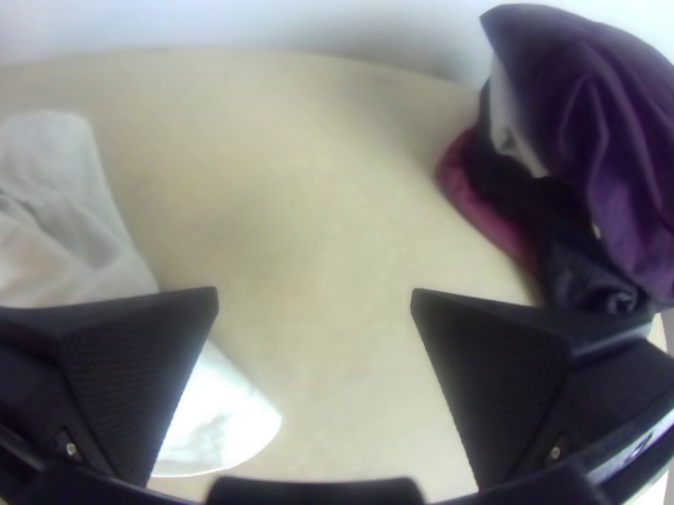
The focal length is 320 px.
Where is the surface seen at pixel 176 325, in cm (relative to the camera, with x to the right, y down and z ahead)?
(-4.3, 2.1, 7.8)

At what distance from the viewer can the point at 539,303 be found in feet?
0.605

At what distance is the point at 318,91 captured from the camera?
0.283m

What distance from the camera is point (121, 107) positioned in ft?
0.794

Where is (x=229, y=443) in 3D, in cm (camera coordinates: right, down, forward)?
(-4.6, 8.9, 12.2)

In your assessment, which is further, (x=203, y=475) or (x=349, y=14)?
(x=349, y=14)

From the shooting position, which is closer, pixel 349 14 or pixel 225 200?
pixel 225 200

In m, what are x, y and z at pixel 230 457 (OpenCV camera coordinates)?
(-0.045, 0.095, 0.118)

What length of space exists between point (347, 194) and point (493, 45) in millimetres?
166

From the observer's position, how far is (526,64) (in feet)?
0.461

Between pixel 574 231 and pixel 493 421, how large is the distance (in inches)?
6.11

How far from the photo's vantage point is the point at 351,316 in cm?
16.9

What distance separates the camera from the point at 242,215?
0.193 m

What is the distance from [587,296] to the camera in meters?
0.160

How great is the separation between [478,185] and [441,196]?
3.0 centimetres

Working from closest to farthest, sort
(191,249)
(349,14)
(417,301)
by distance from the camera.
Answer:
(417,301)
(191,249)
(349,14)

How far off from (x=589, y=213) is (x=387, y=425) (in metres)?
0.151

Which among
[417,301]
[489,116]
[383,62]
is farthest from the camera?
[383,62]

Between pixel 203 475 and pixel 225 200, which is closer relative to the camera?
pixel 203 475

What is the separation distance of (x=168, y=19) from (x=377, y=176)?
0.486 metres

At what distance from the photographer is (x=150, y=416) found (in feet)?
0.211

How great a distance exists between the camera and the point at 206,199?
0.643 feet

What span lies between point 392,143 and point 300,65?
15.7 centimetres
